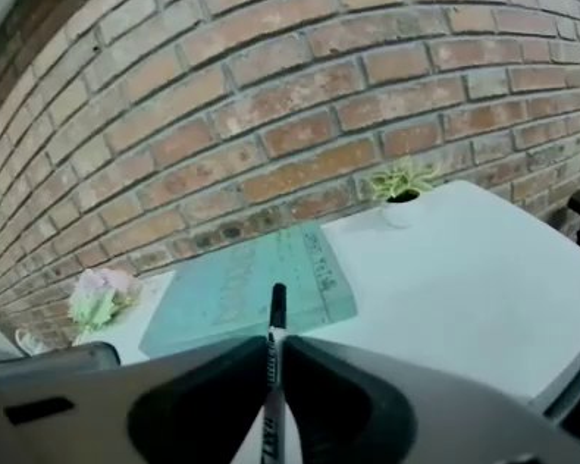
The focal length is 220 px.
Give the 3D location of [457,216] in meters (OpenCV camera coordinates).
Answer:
(0.239, -0.021, 0.277)

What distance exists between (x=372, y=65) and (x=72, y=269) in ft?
2.632

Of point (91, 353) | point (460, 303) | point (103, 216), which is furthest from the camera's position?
point (103, 216)

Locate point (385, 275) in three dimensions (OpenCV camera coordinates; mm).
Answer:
(109, 50, 243)

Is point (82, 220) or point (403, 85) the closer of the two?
point (403, 85)

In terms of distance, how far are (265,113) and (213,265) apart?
24.2 cm

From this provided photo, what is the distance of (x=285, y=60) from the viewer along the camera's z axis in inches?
10.61

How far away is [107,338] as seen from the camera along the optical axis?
291 mm

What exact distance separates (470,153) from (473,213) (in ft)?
0.518

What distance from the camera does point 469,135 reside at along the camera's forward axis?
1.060 feet

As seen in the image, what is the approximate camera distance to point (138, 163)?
1.076ft

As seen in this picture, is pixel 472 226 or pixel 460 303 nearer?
pixel 460 303

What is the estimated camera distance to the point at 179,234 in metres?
0.397

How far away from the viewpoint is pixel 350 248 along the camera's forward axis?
306 millimetres

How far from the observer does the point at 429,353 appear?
0.503ft

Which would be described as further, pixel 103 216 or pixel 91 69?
pixel 103 216

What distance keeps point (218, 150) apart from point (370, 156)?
9.70 inches

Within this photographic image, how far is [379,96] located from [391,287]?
0.908 ft

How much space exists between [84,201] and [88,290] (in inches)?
7.49

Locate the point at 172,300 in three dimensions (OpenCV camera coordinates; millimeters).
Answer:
(-161, 96, 276)

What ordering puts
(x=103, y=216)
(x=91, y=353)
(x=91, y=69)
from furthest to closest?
(x=103, y=216), (x=91, y=69), (x=91, y=353)

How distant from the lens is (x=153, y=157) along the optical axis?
325 millimetres

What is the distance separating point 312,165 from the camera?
34.6 centimetres
